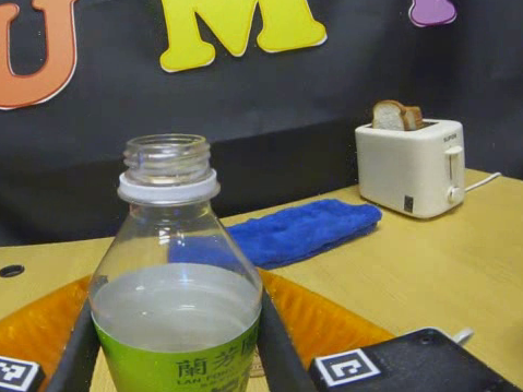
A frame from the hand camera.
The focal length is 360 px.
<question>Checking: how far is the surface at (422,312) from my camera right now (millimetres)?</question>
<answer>315 mm</answer>
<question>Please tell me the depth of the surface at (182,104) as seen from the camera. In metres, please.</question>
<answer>0.591 m</answer>
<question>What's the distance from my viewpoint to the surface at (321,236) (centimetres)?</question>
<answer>49.0 cm</answer>
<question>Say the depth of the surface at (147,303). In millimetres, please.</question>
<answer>97 mm</answer>
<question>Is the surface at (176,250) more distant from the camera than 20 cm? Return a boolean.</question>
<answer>false</answer>
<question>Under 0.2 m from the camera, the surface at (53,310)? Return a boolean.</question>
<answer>true</answer>
